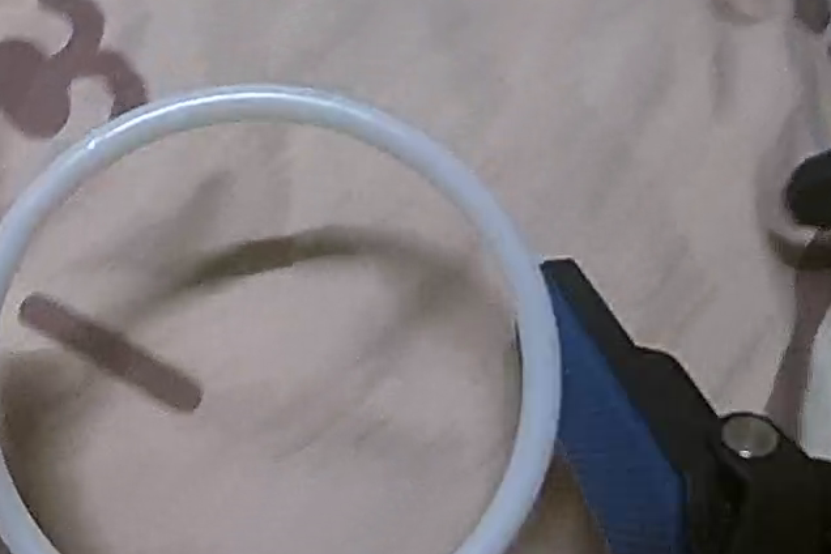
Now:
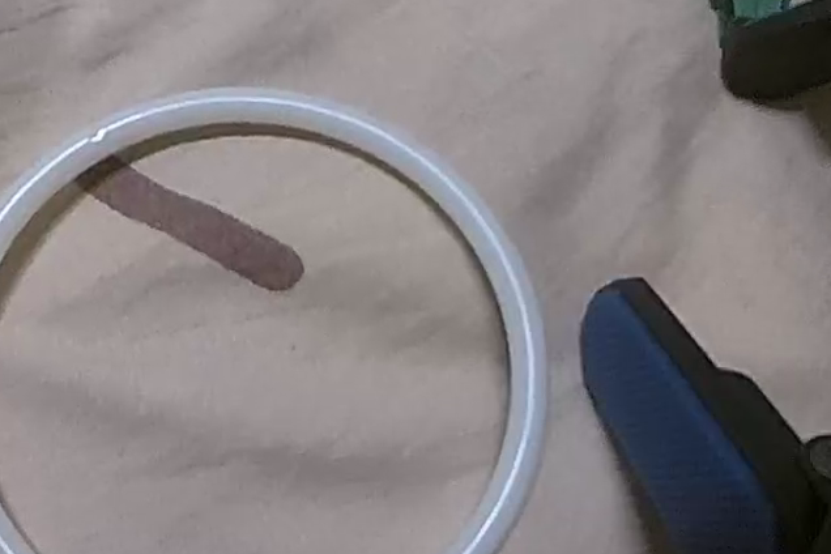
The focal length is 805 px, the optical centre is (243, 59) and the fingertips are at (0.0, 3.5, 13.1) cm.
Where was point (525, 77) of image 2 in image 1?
[399, 210]
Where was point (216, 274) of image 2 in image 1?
[134, 396]
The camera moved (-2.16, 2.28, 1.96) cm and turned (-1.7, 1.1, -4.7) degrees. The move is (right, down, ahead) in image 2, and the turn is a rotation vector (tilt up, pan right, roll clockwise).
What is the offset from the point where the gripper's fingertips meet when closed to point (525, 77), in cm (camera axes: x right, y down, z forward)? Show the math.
In image 1: (399, 210)
Lens distortion: small
Without the rotation = (399, 210) rotated by (1.7, -1.1, 4.7) degrees = (370, 196)
Shift in x = 370 − 525 = -155 px
Pixels from centre = 370 − 243 = 127 px
Depth = (focal length × move right − pixels from centre × move ahead) / shift = (805 × (-2.16) − 127 × 1.96) / (-155) = (-1738.8 − 248.92) / (-155) = -1987.72 / (-155) = 12.8 cm
Right of the camera ≈ 4.7 cm
Down from the camera ≈ 0.3 cm
Offset = (right, down, depth) − fingertips = (4.7, 0.3, 12.8) − (0.0, 3.5, 13.1) = (4.7, -3.2, -0.3) cm
Between the fingers? no
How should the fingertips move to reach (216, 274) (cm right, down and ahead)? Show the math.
In image 1: (134, 396)
Lens distortion: too large to triangulate
Depth by eye ≈ 10.4 cm
Right of the camera = (x − centre x) × depth / focal length = (216 − 243) × 10.4 / 805 = -0.3 cm
Down from the camera = (y − centre y) × depth / focal length = (274 − 59) × 10.4 / 805 = 2.8 cm
Offset = (right, down, depth) − fingertips = (-0.3, 2.8, 10.4) − (0.0, 3.5, 13.1) = (-0.3, -0.7, -2.7) cm
Between the fingers? maybe
